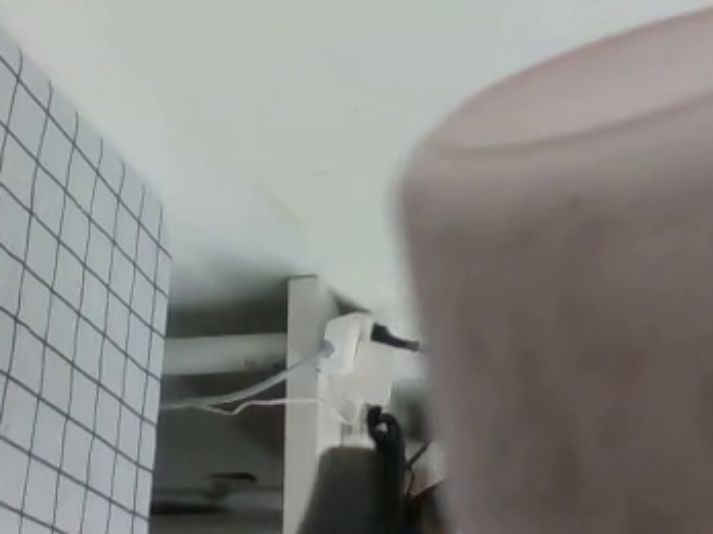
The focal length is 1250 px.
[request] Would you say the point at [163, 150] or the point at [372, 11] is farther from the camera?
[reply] point at [163, 150]
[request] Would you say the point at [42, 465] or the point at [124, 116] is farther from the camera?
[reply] point at [124, 116]
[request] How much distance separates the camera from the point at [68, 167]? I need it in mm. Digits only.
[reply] 844
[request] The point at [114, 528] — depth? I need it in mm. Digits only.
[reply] 861
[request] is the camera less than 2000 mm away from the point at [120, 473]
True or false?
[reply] true
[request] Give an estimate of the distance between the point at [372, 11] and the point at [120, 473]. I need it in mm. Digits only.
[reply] 368
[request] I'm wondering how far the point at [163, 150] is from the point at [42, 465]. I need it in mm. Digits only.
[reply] 277
